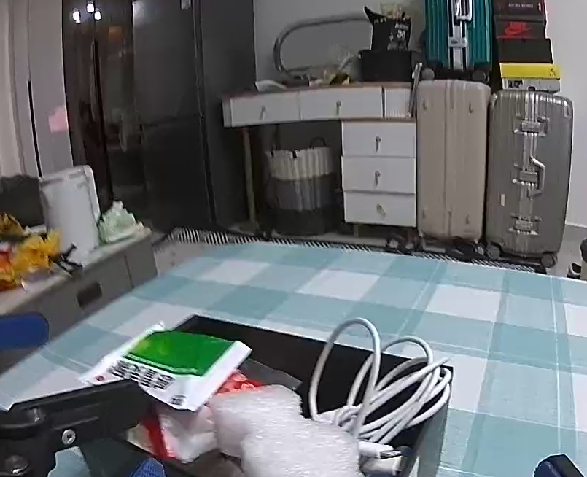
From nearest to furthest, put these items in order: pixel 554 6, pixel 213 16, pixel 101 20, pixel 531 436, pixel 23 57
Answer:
1. pixel 531 436
2. pixel 554 6
3. pixel 213 16
4. pixel 101 20
5. pixel 23 57

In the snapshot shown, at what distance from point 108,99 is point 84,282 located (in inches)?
84.14

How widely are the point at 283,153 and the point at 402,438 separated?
6.682 ft

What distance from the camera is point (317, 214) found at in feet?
7.292

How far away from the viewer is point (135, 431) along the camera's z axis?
219mm

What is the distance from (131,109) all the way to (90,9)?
0.876m

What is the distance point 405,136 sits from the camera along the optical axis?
1.894 meters

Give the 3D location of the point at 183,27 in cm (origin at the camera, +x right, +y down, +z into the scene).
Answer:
(-61.0, -116.2, 218.9)

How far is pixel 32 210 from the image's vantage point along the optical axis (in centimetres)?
172.3

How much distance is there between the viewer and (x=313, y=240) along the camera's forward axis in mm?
2204

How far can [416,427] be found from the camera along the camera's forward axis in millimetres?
183

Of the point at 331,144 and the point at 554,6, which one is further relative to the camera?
the point at 331,144

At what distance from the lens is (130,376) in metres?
0.222

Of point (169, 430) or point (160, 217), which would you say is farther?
point (160, 217)

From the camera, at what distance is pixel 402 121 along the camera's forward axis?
6.172ft

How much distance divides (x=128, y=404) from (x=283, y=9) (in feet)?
8.755

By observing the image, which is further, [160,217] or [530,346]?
[160,217]

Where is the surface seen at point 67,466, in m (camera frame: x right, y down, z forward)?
(-0.166, 0.148, 0.257)

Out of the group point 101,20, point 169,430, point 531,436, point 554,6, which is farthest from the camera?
point 101,20

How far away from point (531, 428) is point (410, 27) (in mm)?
1943

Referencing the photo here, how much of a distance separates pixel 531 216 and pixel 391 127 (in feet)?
2.341

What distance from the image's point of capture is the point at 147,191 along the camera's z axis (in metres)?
2.647

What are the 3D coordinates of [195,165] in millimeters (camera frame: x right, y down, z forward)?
(-538, -409, 2405)
